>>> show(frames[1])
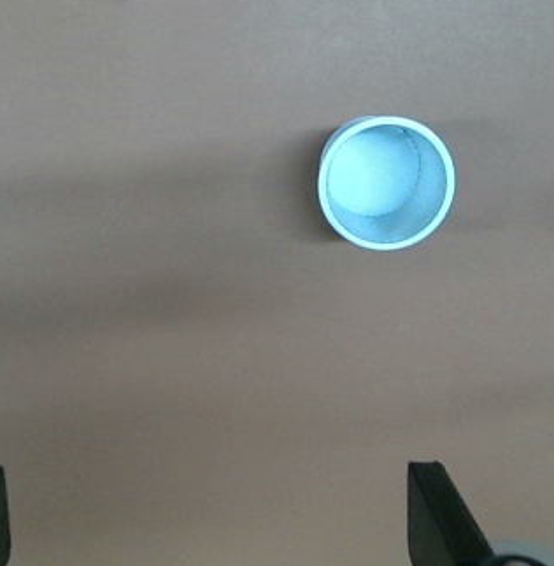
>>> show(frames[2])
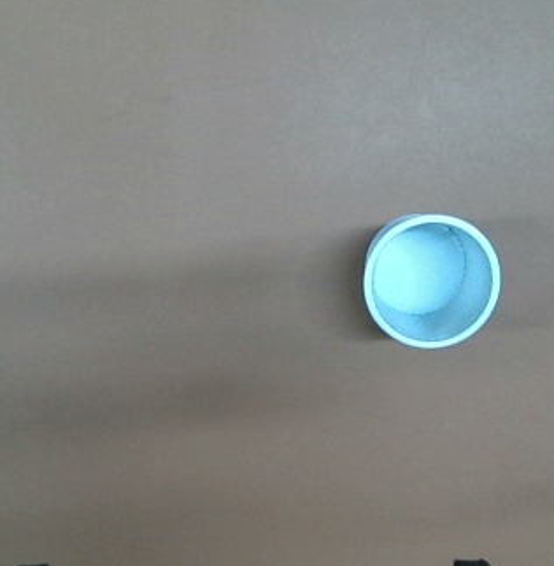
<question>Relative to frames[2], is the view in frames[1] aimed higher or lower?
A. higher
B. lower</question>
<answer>B</answer>
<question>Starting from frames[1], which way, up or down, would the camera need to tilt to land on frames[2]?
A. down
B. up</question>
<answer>B</answer>
